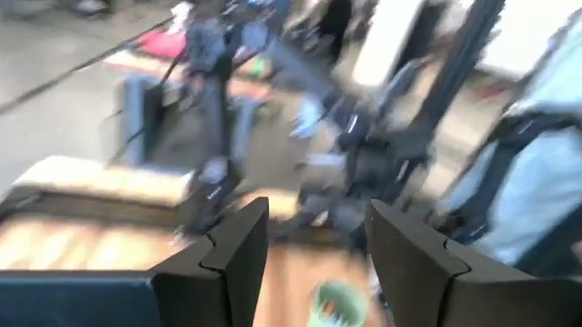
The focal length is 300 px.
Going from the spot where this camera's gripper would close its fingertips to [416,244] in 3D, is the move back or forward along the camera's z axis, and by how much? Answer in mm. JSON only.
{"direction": "back", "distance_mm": 39}

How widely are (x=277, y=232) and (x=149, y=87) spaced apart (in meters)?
1.42

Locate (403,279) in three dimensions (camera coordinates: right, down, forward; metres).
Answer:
(0.029, 0.030, 0.078)

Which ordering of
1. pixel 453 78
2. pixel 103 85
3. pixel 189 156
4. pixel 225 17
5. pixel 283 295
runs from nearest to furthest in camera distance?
pixel 225 17, pixel 453 78, pixel 283 295, pixel 189 156, pixel 103 85

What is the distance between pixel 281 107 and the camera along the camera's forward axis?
3.68 metres

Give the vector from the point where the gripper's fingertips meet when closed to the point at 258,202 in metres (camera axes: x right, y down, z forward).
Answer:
(-0.022, -0.007, -0.008)

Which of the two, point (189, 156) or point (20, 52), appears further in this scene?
point (20, 52)

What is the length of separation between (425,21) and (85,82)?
4153 mm

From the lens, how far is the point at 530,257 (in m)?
1.78

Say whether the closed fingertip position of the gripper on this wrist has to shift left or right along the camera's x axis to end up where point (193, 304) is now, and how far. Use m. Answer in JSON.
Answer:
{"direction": "left", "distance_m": 0.025}

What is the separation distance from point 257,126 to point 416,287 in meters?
3.06

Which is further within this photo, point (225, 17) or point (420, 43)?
point (420, 43)

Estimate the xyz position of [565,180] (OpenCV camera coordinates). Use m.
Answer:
(1.530, 0.081, 1.636)

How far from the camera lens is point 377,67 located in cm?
423.3

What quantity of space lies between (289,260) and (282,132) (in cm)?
255.3

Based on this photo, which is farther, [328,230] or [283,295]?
[328,230]

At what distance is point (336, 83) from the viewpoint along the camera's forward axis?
1.450 feet

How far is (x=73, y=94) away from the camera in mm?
2690

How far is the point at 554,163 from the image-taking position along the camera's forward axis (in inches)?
66.12

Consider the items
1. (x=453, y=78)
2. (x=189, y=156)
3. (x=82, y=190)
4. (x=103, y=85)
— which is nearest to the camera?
(x=453, y=78)

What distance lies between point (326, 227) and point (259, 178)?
167.5 centimetres

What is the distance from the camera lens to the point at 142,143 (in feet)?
5.50

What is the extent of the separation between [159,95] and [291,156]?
122.8 cm

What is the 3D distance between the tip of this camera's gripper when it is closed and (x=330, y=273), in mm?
573

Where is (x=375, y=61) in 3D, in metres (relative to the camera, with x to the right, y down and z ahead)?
(1.175, -1.496, 4.195)

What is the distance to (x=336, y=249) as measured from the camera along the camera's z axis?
702mm

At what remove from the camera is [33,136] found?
2.05 metres
